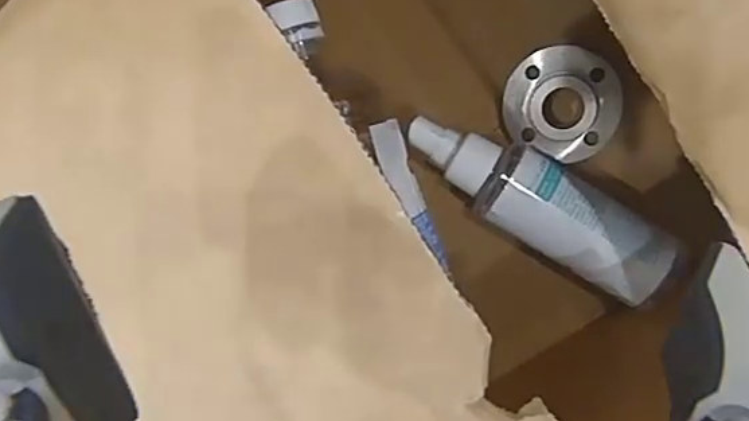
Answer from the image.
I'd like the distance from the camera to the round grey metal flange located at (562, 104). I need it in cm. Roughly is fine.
29 cm from the camera.
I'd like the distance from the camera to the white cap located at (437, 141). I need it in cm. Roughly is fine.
30 cm from the camera.
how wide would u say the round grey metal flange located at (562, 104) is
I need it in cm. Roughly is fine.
I'd say 6 cm.
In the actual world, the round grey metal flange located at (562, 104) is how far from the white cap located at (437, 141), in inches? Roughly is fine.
Roughly 2 in.
